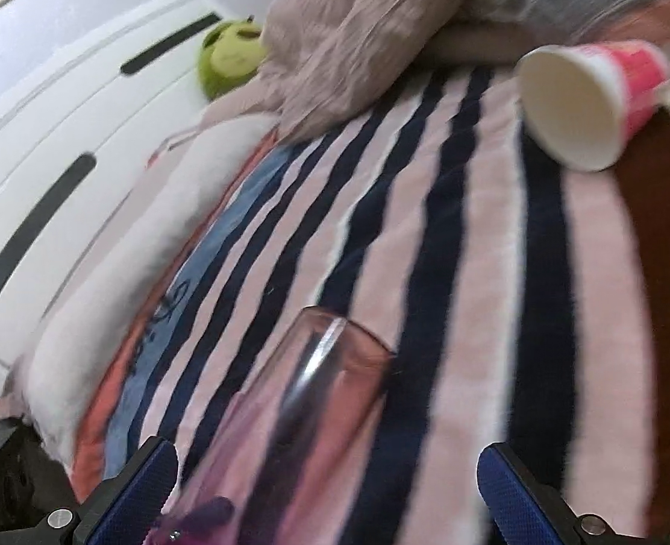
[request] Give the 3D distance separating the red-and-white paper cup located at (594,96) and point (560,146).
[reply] Just about 2.1in.
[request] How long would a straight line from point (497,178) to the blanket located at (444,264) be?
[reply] Looks like 3.2in.
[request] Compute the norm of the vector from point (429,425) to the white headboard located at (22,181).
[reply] 36.7in
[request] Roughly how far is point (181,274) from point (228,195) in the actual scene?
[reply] Somewhere around 6.0in.
